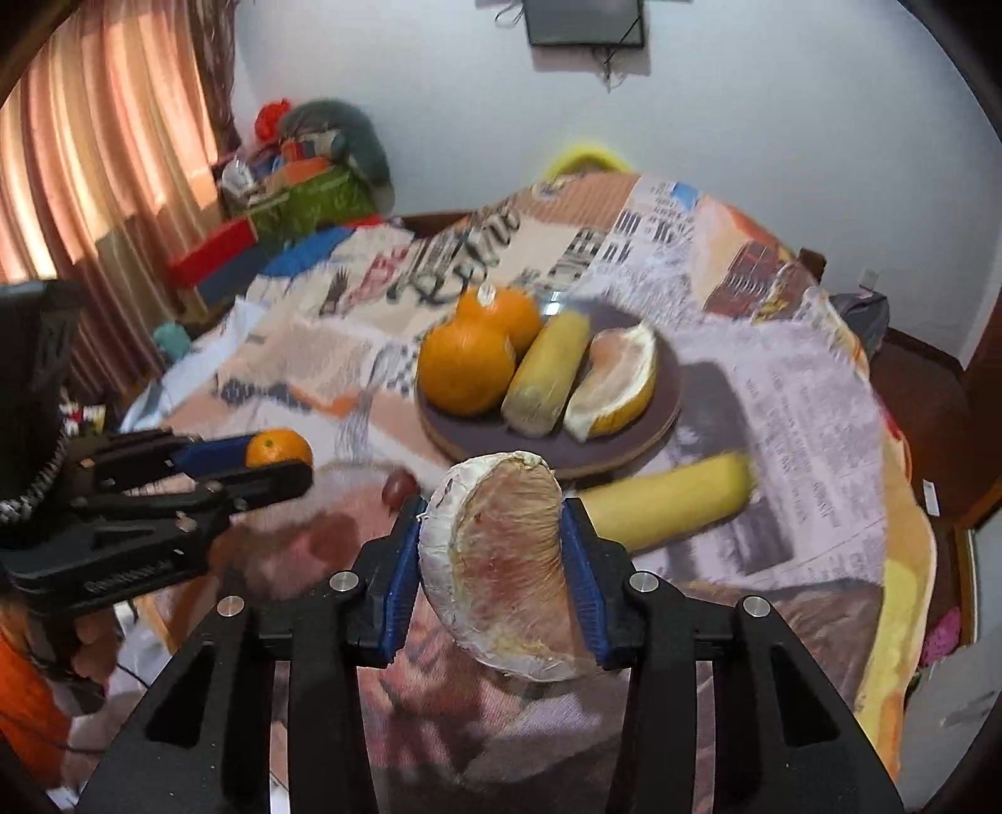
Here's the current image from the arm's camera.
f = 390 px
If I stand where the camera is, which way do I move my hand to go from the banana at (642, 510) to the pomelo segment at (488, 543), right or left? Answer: left
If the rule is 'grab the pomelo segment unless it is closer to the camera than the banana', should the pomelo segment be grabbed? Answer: no
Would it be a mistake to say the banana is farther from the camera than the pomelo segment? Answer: no
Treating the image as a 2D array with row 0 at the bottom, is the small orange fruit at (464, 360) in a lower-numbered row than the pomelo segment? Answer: no
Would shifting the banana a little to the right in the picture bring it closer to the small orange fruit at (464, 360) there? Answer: no
